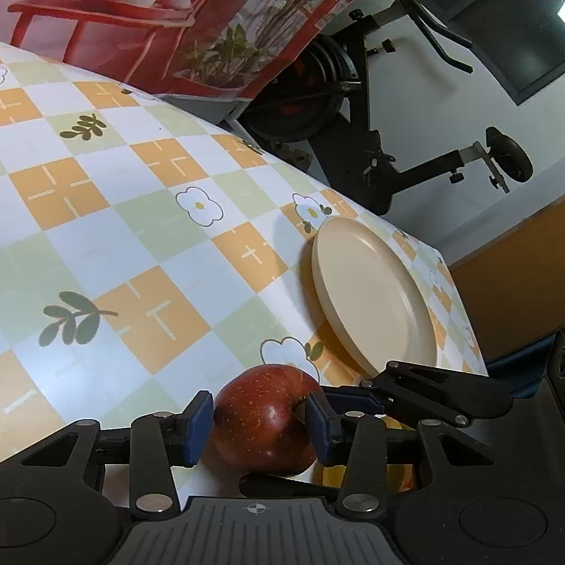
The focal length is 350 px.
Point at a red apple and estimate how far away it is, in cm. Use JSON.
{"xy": [258, 430], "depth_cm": 14.3}
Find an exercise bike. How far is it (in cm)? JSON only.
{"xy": [299, 106], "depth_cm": 113.5}
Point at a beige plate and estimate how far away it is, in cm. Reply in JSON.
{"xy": [370, 297], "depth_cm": 36.1}
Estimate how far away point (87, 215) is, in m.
0.20
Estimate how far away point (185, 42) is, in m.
0.66
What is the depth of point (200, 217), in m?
0.27
